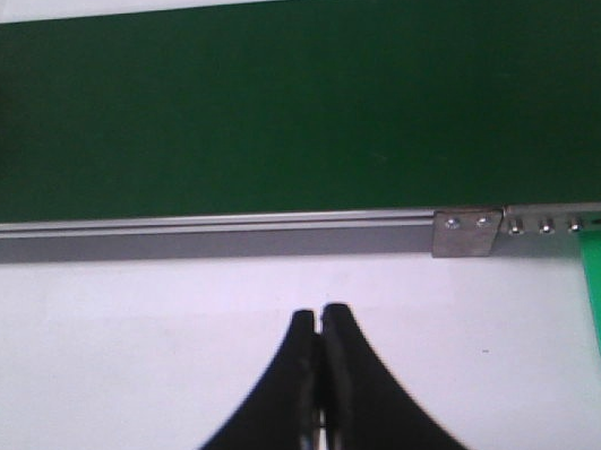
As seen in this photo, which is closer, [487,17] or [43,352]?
[487,17]

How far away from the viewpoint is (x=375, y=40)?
32.5cm

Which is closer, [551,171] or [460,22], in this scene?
[551,171]

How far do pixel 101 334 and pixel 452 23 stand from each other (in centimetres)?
28.6

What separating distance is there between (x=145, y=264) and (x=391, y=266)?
0.161 meters

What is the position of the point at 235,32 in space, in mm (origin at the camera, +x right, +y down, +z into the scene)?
(-40, -120, 343)

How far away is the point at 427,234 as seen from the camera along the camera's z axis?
0.341 meters

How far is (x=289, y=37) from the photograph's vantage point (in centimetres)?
33.5

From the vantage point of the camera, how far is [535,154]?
11.08 inches

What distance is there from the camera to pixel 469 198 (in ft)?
0.914

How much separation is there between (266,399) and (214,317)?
0.278 m

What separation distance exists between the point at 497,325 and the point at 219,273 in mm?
173

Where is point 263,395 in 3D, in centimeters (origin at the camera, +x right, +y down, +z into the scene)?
(-0.5, 2.4, 8.2)

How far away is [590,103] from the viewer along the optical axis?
0.287 metres

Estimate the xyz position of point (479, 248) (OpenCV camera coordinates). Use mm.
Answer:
(104, 13, 322)

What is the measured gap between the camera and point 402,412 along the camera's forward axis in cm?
7.6

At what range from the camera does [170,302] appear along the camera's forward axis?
1.181 feet

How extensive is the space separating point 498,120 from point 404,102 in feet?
0.167

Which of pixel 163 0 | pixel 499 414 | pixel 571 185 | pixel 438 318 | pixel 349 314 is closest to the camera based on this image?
pixel 349 314

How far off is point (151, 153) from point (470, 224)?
181 mm

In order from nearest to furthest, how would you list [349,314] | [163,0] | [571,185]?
1. [349,314]
2. [571,185]
3. [163,0]

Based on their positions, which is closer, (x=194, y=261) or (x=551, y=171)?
(x=551, y=171)

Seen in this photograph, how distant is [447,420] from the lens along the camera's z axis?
0.307 metres
